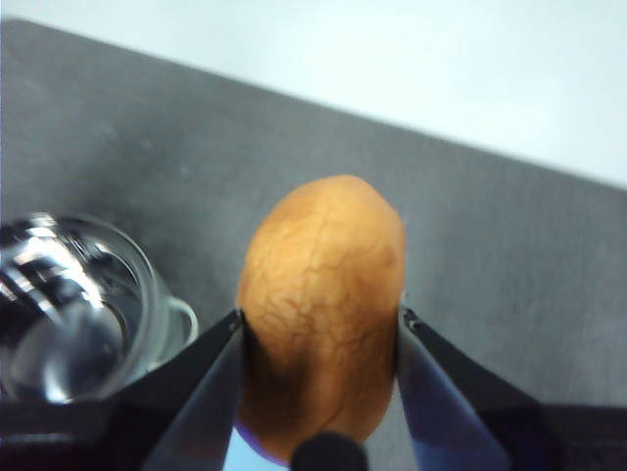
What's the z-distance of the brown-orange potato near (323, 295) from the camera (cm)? 11.0 centimetres
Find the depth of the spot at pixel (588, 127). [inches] 26.5 inches
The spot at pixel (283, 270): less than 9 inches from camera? Yes
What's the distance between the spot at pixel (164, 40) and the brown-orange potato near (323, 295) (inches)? 32.2 inches
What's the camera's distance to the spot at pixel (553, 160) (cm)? 74.0 centimetres
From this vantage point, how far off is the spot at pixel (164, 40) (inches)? 31.1 inches
